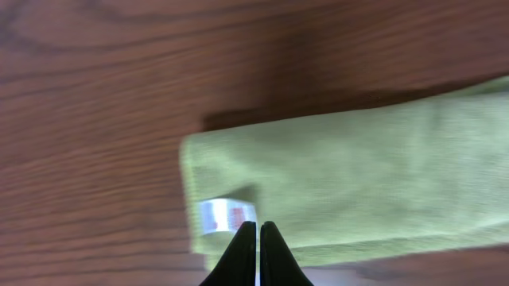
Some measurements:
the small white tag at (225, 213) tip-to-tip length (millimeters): 35
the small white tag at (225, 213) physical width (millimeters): 20
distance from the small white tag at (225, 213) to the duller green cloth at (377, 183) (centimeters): 9.2
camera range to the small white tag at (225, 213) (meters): 0.158
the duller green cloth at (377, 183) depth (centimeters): 15.0
